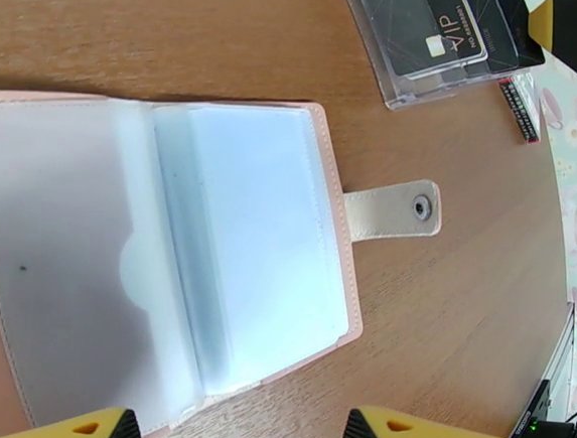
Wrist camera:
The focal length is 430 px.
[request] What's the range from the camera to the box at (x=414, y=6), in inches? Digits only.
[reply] 7.8
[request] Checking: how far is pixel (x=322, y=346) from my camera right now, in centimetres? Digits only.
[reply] 16.0
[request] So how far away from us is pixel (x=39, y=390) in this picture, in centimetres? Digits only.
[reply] 9.2
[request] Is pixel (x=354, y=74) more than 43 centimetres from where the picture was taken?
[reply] no
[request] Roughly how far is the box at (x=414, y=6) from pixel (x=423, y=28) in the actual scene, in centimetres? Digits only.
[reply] 1.3
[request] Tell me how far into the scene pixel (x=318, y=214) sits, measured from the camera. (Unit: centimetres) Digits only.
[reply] 16.4
